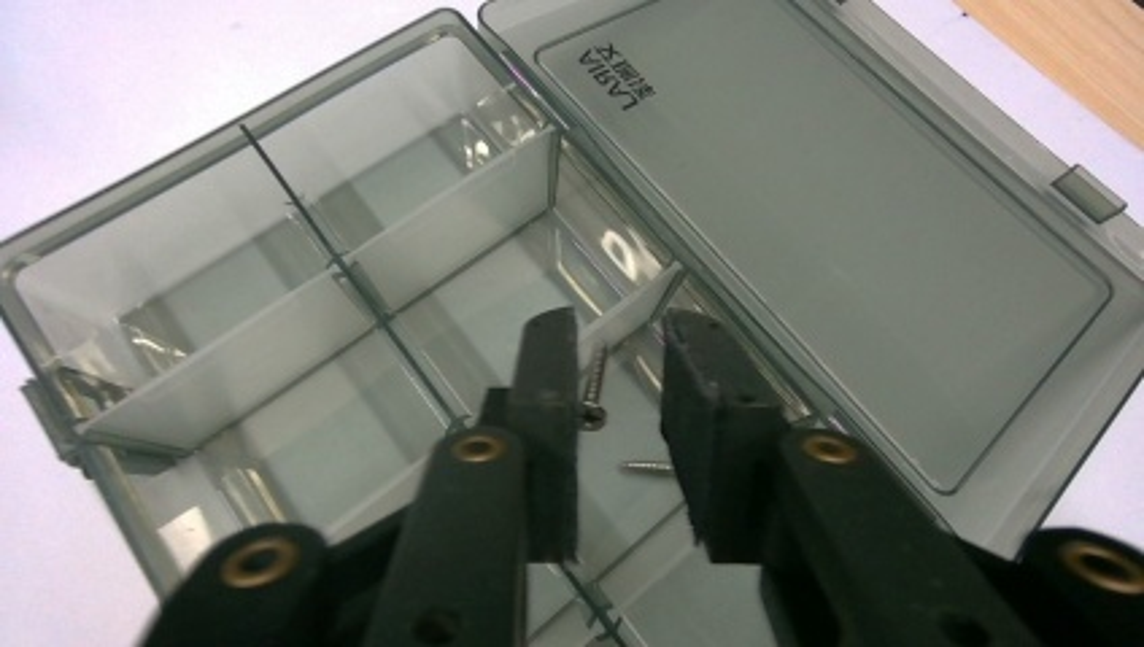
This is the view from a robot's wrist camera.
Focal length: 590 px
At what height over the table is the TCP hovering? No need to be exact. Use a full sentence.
To bring its tips level with the table, the hand must descend 58 mm.
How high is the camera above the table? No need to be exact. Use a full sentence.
The lens's height over the table is 166 mm.
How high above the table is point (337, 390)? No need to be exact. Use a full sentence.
Relative to the table, the height of point (337, 390) is 0 mm.
